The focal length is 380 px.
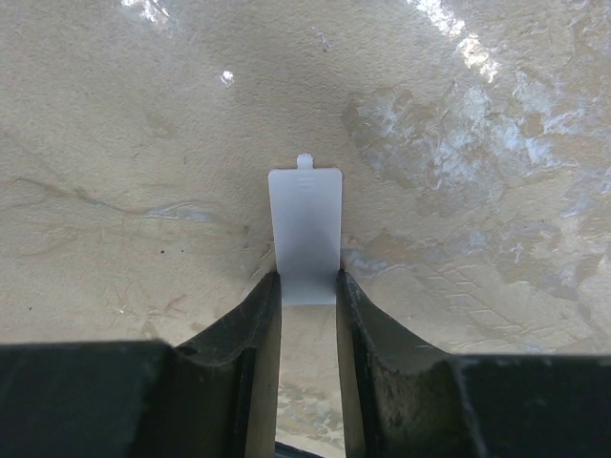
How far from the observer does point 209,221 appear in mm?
134

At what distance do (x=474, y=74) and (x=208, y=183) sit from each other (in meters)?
0.087

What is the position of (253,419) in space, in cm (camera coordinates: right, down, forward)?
(-1.1, 3.6, 7.2)

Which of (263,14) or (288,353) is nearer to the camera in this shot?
(263,14)

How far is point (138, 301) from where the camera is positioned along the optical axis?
0.156 m

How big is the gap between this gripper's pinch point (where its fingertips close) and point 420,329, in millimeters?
61

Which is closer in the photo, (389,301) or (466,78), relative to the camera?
(466,78)

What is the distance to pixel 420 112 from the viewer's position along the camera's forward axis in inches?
4.41

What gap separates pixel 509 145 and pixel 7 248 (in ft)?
0.594

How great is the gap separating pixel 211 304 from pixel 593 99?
0.152 metres

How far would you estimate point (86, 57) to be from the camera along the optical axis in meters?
0.101

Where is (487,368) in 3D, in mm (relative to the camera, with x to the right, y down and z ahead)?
(15, 12, 33)

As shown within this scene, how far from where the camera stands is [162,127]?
113mm

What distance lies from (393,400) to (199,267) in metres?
0.110

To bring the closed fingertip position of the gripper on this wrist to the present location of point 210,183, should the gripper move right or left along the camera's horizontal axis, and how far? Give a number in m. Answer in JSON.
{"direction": "left", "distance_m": 0.033}

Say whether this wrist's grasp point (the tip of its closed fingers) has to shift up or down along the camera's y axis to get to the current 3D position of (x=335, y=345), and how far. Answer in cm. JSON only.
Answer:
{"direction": "down", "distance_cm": 3.5}

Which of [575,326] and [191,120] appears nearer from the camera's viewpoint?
[191,120]

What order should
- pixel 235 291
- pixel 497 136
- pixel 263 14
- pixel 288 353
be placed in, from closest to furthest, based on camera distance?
1. pixel 263 14
2. pixel 497 136
3. pixel 235 291
4. pixel 288 353

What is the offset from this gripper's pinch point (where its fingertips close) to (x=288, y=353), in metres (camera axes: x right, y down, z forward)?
(-0.010, 0.039, 0.031)

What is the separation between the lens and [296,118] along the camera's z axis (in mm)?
112

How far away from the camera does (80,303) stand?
15.7 cm

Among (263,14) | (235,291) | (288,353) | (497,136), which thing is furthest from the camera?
(288,353)

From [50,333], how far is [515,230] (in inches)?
7.93

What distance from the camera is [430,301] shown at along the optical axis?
161 mm

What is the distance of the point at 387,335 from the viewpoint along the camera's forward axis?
8.4 centimetres

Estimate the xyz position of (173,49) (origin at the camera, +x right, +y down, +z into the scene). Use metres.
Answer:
(-0.038, -0.050, 0.100)

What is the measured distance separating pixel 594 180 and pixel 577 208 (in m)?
0.011
